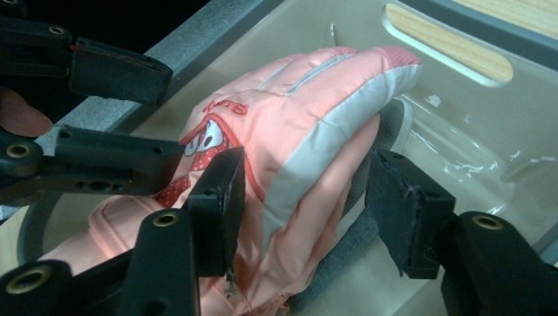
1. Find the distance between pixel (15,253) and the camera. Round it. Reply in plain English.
The camera sees pixel (15,253) at a depth of 17 cm.
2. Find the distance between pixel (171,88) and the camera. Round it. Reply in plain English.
The camera sees pixel (171,88) at a depth of 19 cm.
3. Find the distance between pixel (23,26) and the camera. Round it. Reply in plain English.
The camera sees pixel (23,26) at a depth of 11 cm.
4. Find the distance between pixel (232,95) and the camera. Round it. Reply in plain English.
The camera sees pixel (232,95) at a depth of 13 cm.
